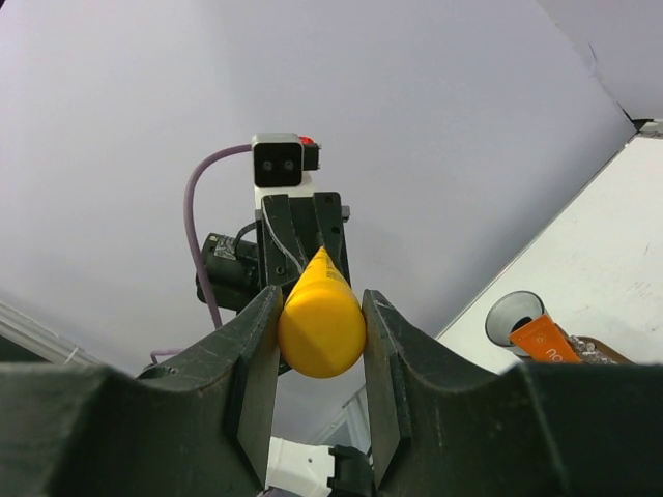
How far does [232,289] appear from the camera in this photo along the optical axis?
1.290ft

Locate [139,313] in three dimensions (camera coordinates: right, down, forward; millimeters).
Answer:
(-368, 128, 786)

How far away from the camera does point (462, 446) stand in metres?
0.051

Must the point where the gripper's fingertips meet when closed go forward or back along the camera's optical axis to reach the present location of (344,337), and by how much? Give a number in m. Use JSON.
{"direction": "back", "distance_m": 0.025}

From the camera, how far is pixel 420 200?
0.792 meters

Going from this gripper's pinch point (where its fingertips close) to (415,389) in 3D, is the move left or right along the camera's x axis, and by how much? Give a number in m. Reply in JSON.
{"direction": "right", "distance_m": 0.016}

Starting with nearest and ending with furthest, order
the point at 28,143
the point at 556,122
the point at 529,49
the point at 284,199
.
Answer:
the point at 284,199 < the point at 28,143 < the point at 529,49 < the point at 556,122

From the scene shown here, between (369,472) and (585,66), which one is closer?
(369,472)

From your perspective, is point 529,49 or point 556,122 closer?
point 529,49

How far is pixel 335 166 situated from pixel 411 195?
160 mm

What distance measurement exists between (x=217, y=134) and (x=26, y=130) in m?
0.306

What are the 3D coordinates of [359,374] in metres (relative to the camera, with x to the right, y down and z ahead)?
(0.069, 0.285, 0.913)

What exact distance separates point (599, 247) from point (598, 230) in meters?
0.039

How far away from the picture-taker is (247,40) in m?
0.661

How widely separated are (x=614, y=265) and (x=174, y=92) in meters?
0.749

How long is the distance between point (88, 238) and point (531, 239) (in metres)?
0.865

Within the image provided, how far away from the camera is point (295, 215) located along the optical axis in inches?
12.77

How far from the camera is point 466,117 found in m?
0.750

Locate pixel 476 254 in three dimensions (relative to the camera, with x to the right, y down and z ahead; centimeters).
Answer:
(30.4, 1.5, 84.5)

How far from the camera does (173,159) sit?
2.320ft

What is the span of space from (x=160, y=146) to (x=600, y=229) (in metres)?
0.757

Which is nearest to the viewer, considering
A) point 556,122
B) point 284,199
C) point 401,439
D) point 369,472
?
point 401,439

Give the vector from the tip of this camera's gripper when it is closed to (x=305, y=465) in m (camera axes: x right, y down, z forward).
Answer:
(-0.031, 0.289, 0.421)

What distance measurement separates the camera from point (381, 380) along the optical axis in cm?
9.9

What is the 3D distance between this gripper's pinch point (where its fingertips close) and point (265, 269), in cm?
18.1

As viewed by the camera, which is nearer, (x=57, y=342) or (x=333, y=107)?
(x=333, y=107)

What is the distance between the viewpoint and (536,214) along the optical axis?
833 mm
